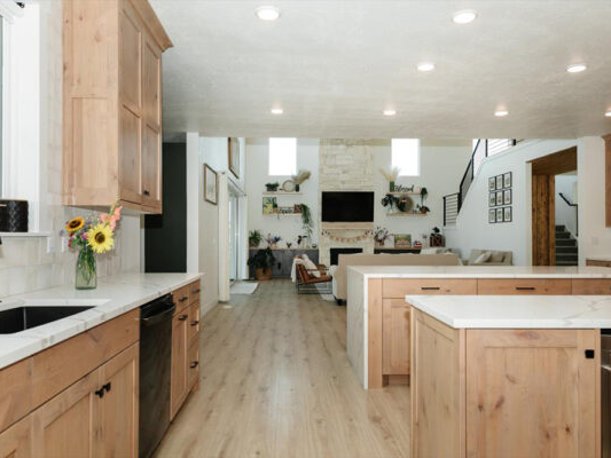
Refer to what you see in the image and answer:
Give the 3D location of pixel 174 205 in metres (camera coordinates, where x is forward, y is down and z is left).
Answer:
(6.15, -0.34, 1.92)

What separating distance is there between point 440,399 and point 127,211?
255 cm

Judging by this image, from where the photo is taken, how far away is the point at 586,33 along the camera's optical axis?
9.27ft

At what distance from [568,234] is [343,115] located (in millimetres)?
7273

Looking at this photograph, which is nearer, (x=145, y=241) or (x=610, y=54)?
(x=610, y=54)

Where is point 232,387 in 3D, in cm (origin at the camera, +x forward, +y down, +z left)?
(328, 124, 57)

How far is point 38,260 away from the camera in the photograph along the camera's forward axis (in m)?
2.13

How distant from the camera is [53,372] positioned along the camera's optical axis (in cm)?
122

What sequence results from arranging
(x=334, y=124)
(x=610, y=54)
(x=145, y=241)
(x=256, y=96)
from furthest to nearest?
(x=145, y=241)
(x=334, y=124)
(x=256, y=96)
(x=610, y=54)

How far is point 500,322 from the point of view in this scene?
147 cm

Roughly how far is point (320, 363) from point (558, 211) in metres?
8.70

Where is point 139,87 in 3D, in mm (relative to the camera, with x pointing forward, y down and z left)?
(2517, -850, 998)

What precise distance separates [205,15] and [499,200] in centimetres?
745

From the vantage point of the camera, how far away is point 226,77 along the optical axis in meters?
3.58

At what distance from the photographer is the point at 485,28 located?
2.76 m

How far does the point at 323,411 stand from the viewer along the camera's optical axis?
9.40 ft

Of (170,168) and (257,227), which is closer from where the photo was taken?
(170,168)

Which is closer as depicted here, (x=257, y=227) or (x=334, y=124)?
(x=334, y=124)

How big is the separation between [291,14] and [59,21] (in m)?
1.29

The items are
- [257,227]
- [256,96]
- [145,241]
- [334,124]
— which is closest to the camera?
[256,96]

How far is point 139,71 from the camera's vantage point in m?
2.51

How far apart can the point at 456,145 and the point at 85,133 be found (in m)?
11.0

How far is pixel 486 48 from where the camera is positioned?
10.0 feet
